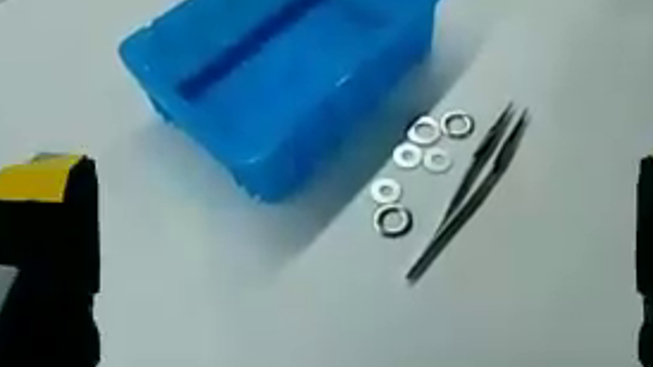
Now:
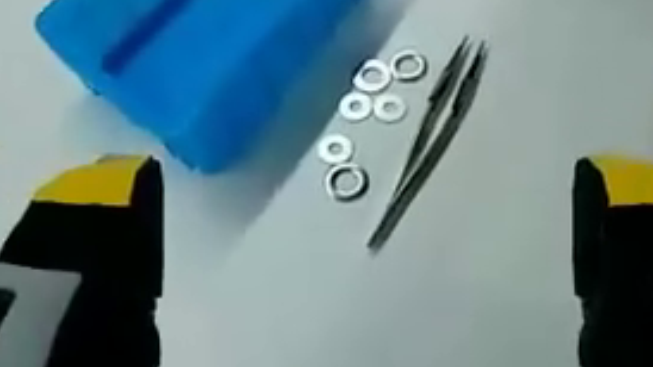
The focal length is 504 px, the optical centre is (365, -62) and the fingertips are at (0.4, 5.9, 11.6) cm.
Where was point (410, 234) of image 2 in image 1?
[447, 272]
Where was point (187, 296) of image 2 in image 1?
[233, 311]
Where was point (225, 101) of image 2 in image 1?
[293, 139]
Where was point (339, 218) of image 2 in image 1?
[383, 252]
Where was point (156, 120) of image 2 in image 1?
[226, 150]
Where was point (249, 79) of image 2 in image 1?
[316, 122]
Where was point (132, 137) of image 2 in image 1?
[200, 163]
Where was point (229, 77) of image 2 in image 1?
[304, 119]
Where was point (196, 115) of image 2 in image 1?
[265, 149]
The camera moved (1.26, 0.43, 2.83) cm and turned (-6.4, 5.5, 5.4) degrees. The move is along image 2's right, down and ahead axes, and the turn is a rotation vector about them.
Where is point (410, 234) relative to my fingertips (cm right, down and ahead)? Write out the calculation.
In image 1: (447, 272)
Lens distortion: too large to triangulate
Estimated depth: about 18.4 cm
Right of the camera: about 1.9 cm
Down from the camera: about 12.4 cm
Offset = (right, down, depth) - fingertips = (1.9, 12.4, 18.4) - (0.4, 5.9, 11.6) = (1.5, 6.5, 6.8) cm
Is that point where the fingertips would close? no
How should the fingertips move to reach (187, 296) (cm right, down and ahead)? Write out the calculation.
In image 1: (233, 311)
Lens distortion: too large to triangulate
Estimated depth: about 16.2 cm
Right of the camera: about -7.5 cm
Down from the camera: about 15.0 cm
Offset = (right, down, depth) - fingertips = (-7.5, 15.0, 16.2) - (0.4, 5.9, 11.6) = (-7.9, 9.1, 4.6) cm
Is that point where the fingertips would close? no
